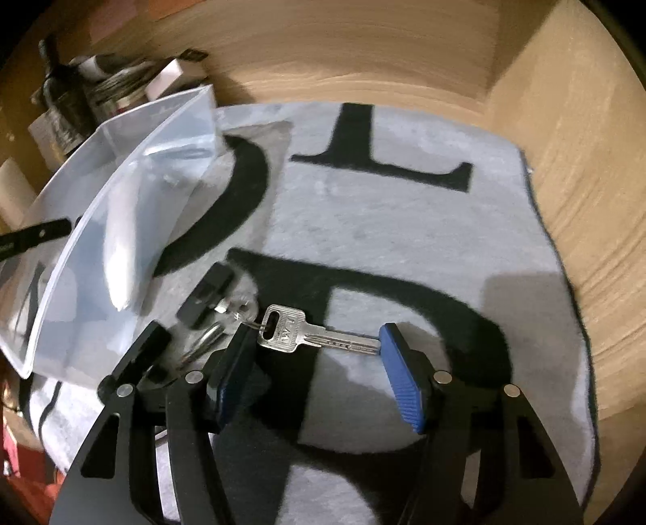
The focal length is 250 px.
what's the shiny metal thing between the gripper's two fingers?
it's a silver key.
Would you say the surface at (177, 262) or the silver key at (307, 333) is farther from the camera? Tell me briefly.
The surface at (177, 262).
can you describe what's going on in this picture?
a black gripper with a blue pad on one finger is at a silver key, over a grey cloth with big black lettering. a see-through plastic container sits on the left, with some clutter behind it. the cloth is lying on a light wooden surface.
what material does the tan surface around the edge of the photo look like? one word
wood
